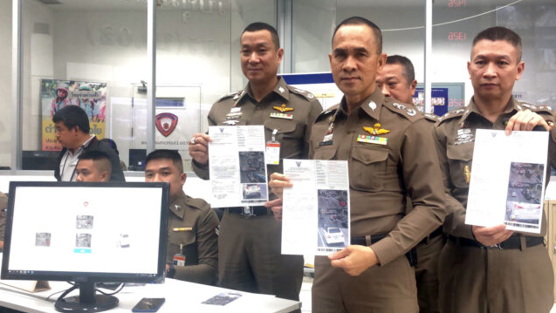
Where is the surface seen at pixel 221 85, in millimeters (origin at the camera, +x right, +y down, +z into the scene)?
(-685, -854, 5891)

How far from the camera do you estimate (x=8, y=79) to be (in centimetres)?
550

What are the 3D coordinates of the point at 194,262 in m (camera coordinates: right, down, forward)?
(-0.45, 0.57, 2.59)

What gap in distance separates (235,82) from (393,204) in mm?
4571

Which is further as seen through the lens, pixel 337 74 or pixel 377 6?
pixel 377 6

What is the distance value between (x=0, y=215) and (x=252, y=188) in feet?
7.46

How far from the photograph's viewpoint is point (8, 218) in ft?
5.83

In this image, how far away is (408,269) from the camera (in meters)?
1.61

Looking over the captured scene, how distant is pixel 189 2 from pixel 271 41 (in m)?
3.66

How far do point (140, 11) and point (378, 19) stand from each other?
9.12ft

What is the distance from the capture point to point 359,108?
1.72 meters

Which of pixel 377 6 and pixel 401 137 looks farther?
pixel 377 6

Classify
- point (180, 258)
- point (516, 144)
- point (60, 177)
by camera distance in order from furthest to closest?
point (60, 177)
point (180, 258)
point (516, 144)

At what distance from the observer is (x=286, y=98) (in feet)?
7.77

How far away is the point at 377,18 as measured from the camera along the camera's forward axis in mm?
5895

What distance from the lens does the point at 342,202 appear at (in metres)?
1.57

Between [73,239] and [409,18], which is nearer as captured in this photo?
[73,239]

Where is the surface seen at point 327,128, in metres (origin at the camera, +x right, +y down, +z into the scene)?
(0.19, -0.11, 1.83)

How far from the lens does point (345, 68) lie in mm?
1646

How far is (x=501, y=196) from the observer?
156cm

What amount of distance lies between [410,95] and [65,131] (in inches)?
93.7

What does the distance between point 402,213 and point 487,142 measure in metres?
0.36

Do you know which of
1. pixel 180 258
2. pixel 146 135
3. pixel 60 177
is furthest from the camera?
pixel 146 135
